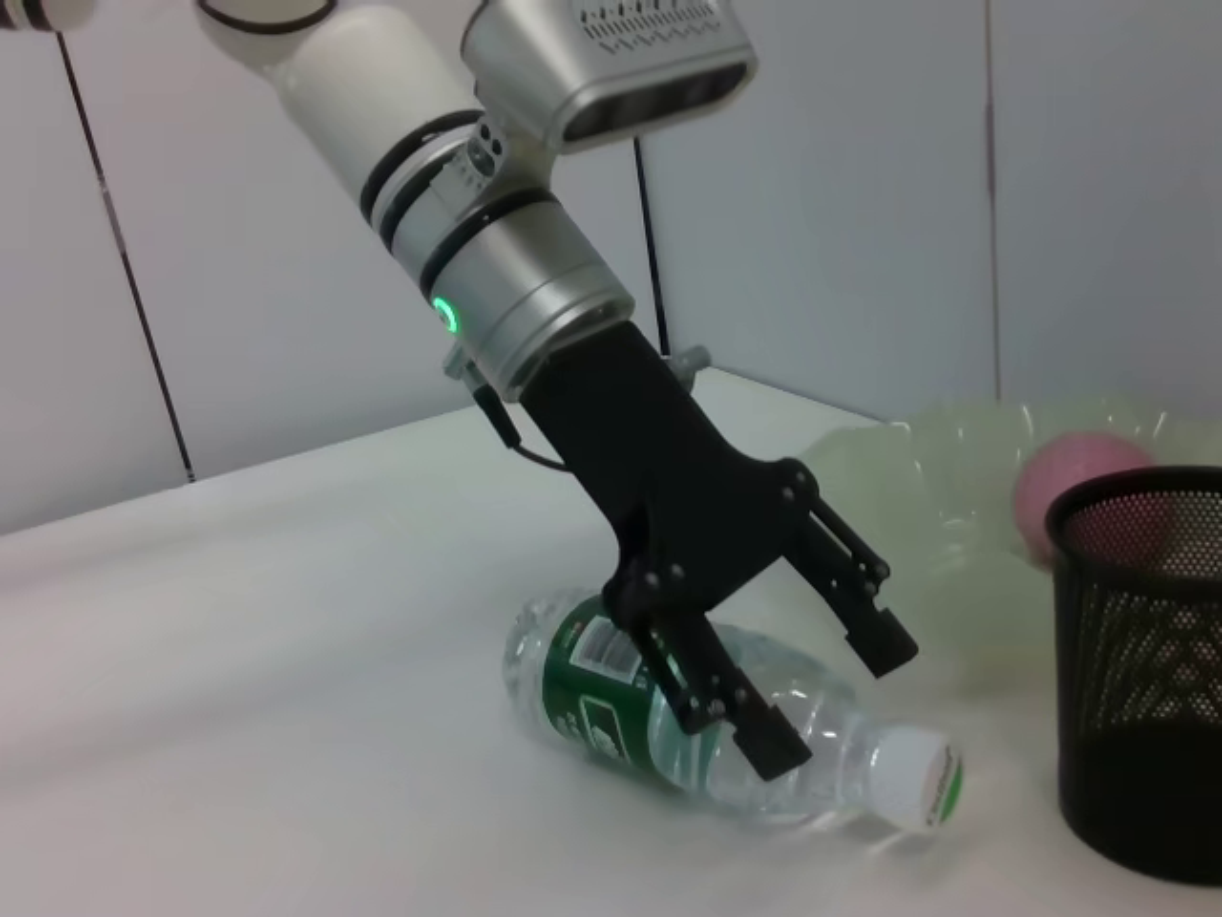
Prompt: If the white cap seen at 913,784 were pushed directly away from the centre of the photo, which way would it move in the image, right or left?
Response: right

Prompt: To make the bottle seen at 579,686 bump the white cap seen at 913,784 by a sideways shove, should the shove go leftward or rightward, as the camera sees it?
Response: rightward

